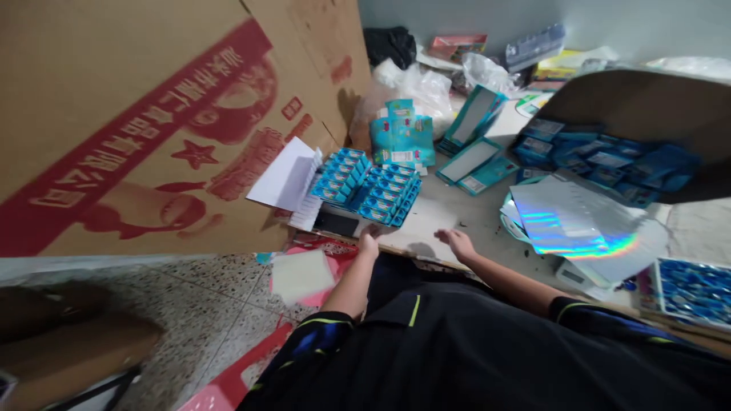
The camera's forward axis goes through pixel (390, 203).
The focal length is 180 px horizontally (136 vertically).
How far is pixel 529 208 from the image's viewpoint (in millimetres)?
519

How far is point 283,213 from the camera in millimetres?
604

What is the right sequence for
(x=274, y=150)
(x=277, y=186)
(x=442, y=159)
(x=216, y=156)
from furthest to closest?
(x=442, y=159), (x=277, y=186), (x=274, y=150), (x=216, y=156)

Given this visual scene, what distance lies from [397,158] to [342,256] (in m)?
0.648

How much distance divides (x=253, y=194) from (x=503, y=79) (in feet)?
3.432

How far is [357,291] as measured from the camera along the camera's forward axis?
405 mm

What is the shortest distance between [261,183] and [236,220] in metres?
0.138

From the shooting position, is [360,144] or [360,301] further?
[360,144]

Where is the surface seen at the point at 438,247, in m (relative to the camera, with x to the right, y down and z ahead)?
(0.157, 0.191, 0.601)

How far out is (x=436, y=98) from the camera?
63.3cm

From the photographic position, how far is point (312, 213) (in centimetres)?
61.0

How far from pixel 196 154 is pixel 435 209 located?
0.613 m

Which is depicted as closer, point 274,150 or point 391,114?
point 274,150

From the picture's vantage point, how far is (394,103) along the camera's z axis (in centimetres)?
61.4

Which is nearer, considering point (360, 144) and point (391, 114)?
point (391, 114)

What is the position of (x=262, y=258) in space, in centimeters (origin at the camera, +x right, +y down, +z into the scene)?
(-77.6, 44.3, 110.7)

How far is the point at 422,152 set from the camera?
0.660m

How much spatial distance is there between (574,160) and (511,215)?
0.391m

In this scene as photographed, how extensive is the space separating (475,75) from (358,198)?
0.788 meters

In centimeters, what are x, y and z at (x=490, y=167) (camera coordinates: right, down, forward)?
(36.1, -17.6, 65.7)

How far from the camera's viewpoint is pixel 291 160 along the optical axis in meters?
0.512

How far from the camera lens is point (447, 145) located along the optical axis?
0.701 m

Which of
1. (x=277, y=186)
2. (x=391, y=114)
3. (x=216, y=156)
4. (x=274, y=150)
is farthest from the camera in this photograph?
(x=391, y=114)
